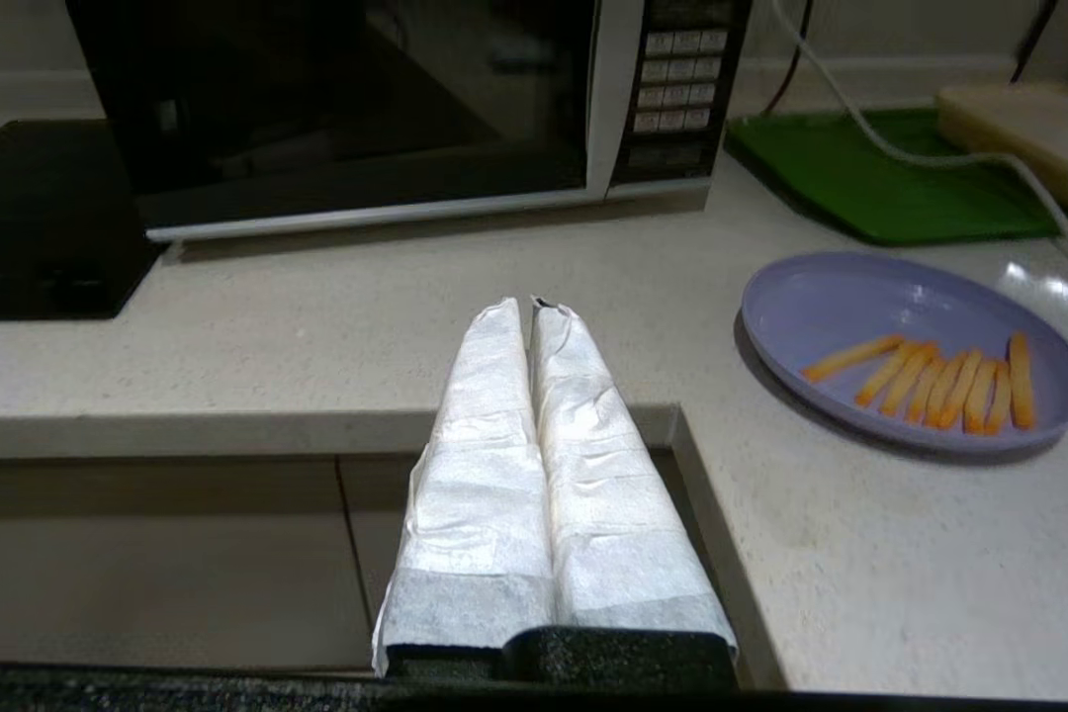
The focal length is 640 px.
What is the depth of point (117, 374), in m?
0.422
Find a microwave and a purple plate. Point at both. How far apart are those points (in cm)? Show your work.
Microwave: pixel (313, 115), depth ≈ 47.0 cm
Purple plate: pixel (828, 300), depth ≈ 46.4 cm
Difference across the image ≈ 40.2 cm
Depth difference = 47.0 − 46.4 = 0.6 cm
Distance = √(difference across the image² + depth difference²) = √(40.2² + 0.6²) = 40.2 cm
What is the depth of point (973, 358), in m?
0.408
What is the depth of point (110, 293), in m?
0.484
